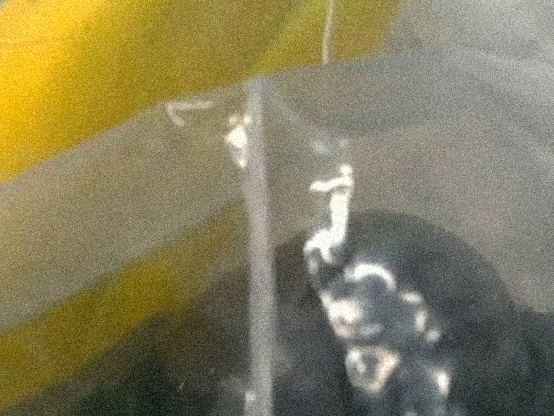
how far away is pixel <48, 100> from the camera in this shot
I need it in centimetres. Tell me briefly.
About 10.9 cm from the camera.
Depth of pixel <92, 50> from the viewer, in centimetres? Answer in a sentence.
That's 11.0 cm.
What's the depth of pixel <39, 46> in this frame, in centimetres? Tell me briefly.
Close to 11.0 cm.
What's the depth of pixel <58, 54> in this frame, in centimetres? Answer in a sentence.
It's roughly 10.9 cm from the lens.
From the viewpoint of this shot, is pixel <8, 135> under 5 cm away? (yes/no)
no
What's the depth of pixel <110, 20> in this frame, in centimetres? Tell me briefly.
Depth: 11.0 cm.
